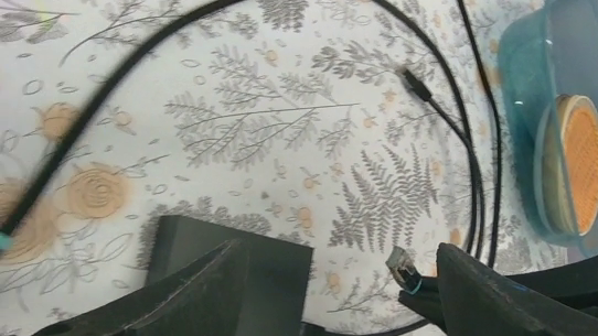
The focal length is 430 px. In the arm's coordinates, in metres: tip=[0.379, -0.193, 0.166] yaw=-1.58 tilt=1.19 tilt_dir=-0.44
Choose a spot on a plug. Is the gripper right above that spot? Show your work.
Plug: pixel (399, 262)
Going straight down, the gripper lands at: (181, 252)
Error right in the image ≈ 0.081 m
Error up in the image ≈ -0.004 m
Image right, in the arm's axes = (cos(yaw), sin(yaw)) = (cos(-1.58), sin(-1.58)) = (-0.009, -1.000)
Image up, in the arm's axes = (-sin(yaw), cos(yaw)) = (1.000, -0.009)
Move = error right × image right + error up × image up = 0.081 × (-0.009, -1.000) + (-0.004) × (1.000, -0.009) = (-0.005, -0.081) m
Target = tip + move = (0.379, -0.193) + (-0.005, -0.081) = (0.374, -0.274) m
Length of the move = √((-0.005)² + (-0.081)²) = 0.081 m
Lined up (within 0.02 m)? 0.081 ≥ 0.02, so no
